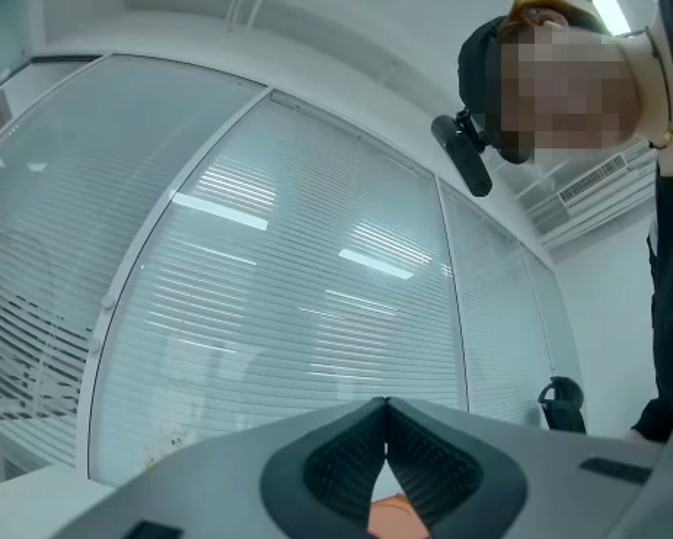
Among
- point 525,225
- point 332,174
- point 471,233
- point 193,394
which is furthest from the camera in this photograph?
point 525,225

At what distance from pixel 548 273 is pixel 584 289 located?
577 millimetres

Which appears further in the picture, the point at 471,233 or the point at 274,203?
the point at 471,233

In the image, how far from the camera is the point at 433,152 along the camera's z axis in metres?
1.364

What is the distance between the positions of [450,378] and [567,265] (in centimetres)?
274.1

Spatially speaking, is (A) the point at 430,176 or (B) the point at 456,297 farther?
(A) the point at 430,176

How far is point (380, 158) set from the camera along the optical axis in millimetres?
1114

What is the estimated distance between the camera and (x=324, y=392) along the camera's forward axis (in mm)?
514

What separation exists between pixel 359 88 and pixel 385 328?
164.4 centimetres

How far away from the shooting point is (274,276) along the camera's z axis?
1.981 feet

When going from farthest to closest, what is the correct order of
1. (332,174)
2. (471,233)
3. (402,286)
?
(471,233), (332,174), (402,286)

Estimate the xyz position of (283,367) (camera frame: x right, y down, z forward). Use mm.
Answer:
(-135, 235, 508)

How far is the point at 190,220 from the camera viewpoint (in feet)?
1.847

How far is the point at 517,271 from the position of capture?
129.9cm

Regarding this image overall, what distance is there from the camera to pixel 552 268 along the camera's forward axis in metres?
1.861

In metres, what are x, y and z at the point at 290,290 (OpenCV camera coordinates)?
(-0.126, 0.057, 0.605)

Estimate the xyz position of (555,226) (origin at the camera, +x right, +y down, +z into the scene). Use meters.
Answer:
(2.804, -0.641, 1.992)

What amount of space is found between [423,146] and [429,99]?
820 millimetres

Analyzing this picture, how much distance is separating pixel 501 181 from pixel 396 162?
1.887m

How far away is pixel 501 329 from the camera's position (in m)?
0.915

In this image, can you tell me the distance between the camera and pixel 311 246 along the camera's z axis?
0.691m

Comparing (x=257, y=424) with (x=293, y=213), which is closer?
(x=257, y=424)

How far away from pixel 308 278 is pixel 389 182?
0.684m
